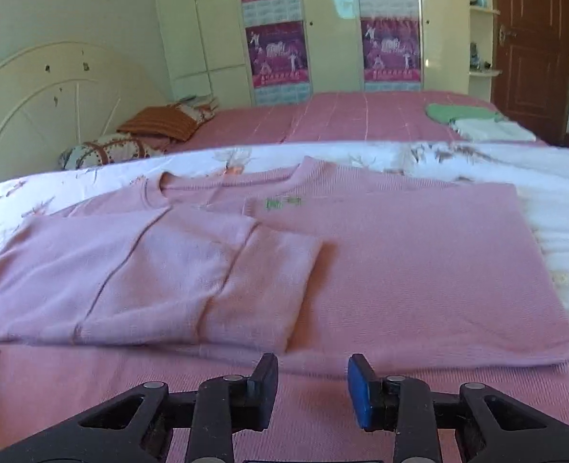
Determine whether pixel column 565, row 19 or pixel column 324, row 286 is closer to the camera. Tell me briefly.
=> Pixel column 324, row 286, it seems.
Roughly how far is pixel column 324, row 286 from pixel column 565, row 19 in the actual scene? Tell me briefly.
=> approx 11 feet
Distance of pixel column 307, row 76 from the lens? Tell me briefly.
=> 7 feet or so.
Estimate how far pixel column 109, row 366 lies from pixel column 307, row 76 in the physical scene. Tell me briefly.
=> roughly 8 feet
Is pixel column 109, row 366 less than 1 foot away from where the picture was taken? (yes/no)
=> yes
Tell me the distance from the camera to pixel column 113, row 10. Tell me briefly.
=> About 5 feet from the camera.
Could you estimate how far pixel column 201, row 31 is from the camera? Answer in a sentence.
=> I'd estimate 7 feet.
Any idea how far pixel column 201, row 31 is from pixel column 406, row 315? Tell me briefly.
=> Best guess: 8 feet.
